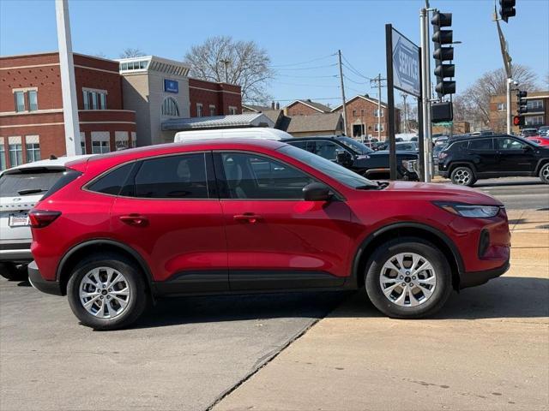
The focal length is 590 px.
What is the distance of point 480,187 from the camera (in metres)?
20.1

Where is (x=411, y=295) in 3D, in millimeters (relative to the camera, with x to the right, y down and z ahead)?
(1257, 832, 5414)

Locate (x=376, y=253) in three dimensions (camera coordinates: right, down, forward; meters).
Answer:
(0.93, 0.44, 5.40)

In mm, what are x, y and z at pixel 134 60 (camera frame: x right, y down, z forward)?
(-12968, -13444, 54469)

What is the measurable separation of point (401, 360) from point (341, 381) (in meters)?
0.62

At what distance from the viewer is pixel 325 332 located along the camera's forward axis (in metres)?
5.25

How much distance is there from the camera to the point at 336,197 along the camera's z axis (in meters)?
5.45

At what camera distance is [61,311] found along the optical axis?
6.75 metres

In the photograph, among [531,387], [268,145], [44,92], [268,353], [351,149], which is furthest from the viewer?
[44,92]

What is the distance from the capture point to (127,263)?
5.68 metres

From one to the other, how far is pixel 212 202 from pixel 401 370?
2.32 metres

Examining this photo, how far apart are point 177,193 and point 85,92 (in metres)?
45.5

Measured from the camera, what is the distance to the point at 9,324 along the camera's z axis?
6375mm

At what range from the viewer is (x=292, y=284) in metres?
5.51

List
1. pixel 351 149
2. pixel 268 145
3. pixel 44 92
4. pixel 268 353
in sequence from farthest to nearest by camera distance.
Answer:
pixel 44 92 > pixel 351 149 > pixel 268 145 > pixel 268 353

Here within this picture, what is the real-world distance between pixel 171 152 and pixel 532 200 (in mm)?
11792

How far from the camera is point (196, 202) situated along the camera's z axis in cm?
559

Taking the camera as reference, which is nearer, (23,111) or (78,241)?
(78,241)

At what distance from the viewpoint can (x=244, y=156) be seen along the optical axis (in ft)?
18.6

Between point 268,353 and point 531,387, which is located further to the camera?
point 268,353

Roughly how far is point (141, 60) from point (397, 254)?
5226cm

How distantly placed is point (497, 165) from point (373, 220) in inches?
597

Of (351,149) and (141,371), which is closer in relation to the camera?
(141,371)
